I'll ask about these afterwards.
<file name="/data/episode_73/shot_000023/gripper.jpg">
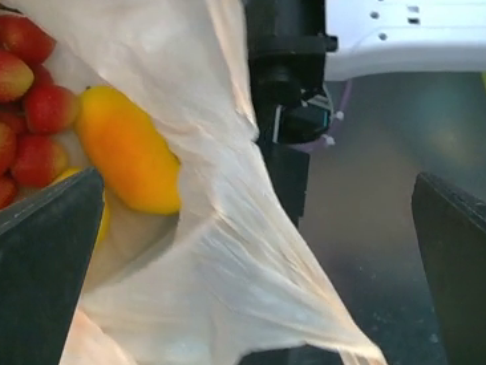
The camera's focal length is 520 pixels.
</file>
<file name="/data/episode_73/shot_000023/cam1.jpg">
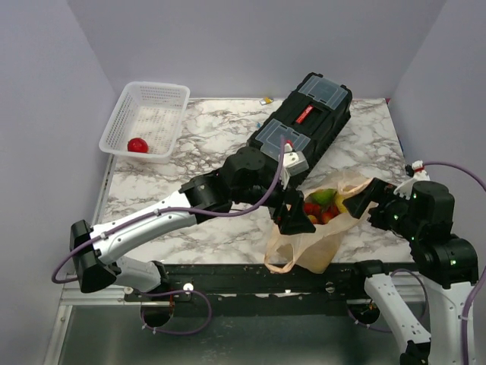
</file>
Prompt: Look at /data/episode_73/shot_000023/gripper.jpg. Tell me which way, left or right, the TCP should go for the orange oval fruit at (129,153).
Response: left

